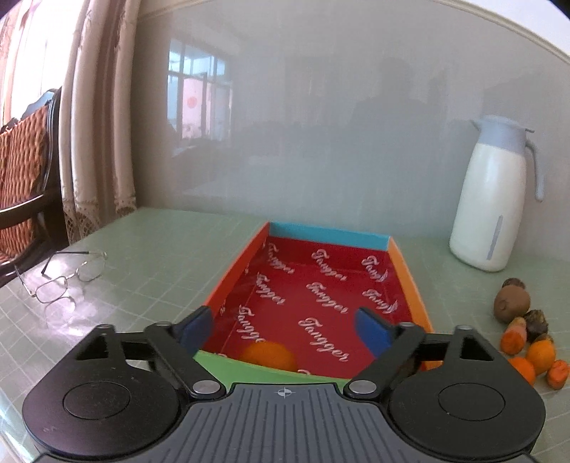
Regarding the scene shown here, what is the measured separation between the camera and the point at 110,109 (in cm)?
48.0

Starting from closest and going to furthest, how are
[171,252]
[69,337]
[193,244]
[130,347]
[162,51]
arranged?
1. [130,347]
2. [69,337]
3. [171,252]
4. [193,244]
5. [162,51]

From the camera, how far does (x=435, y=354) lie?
0.081 m

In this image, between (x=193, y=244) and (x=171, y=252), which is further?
(x=193, y=244)

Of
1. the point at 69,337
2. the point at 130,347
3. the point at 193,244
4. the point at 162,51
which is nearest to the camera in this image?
the point at 130,347

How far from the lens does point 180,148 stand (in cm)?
55.3

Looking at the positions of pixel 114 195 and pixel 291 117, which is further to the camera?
pixel 114 195

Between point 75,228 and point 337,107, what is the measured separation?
2.205 ft

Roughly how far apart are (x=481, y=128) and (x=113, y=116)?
0.763 metres

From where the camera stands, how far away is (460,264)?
38.6cm

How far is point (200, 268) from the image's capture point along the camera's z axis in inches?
13.43

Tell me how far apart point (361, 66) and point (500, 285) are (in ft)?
1.508

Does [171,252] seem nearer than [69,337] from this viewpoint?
No

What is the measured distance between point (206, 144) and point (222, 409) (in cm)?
57.2

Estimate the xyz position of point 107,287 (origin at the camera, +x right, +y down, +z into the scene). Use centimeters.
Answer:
(-22.2, 5.2, 27.7)

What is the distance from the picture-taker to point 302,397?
0.190 ft

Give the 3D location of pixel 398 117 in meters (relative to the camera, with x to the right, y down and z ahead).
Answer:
(0.215, -0.242, 0.425)

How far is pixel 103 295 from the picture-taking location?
0.859 feet

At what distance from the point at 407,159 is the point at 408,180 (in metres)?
0.041

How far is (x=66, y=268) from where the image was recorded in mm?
298

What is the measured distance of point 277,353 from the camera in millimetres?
170

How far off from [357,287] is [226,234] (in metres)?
0.243

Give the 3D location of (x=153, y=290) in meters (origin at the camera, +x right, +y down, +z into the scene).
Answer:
(-0.154, 0.053, 0.285)
